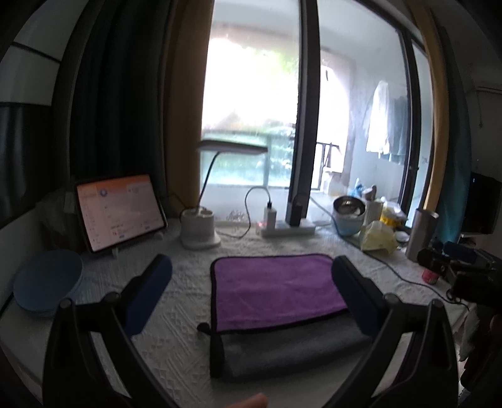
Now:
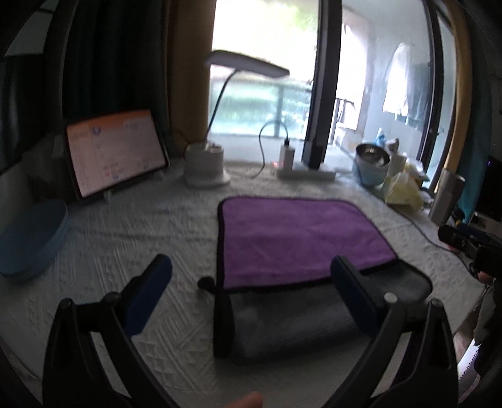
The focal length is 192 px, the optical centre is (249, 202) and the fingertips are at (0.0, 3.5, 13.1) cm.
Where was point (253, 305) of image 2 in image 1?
[238, 342]
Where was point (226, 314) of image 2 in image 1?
[218, 348]
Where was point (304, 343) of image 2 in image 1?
[276, 368]
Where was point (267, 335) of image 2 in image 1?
[248, 362]
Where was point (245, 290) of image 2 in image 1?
[232, 332]
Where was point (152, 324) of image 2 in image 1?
[163, 355]
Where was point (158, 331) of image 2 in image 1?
[168, 361]
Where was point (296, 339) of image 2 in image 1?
[269, 365]
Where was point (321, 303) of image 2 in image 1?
[292, 341]
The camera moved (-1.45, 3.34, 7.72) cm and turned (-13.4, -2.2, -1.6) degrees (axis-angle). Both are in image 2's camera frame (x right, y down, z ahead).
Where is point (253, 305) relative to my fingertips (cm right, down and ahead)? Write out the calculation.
Match in image 1: (238, 342)
Lens distortion: too large to triangulate
Depth ≈ 17.7 cm
Right of the camera ≈ 0.4 cm
Down from the camera ≈ 10.6 cm
Offset = (right, down, depth) - fingertips = (0.4, 10.6, 17.7) - (0.0, 3.5, 13.1) = (0.4, 7.1, 4.6) cm
If I closed now, would that point be between the fingertips? no
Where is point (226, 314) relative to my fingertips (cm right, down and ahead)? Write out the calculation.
Match in image 1: (218, 348)
Lens distortion: too large to triangulate
Depth ≈ 16.1 cm
Right of the camera ≈ -2.2 cm
Down from the camera ≈ 10.7 cm
Offset = (right, down, depth) - fingertips = (-2.2, 10.7, 16.1) - (0.0, 3.5, 13.1) = (-2.2, 7.2, 3.0) cm
If I closed now, would that point be between the fingertips? no
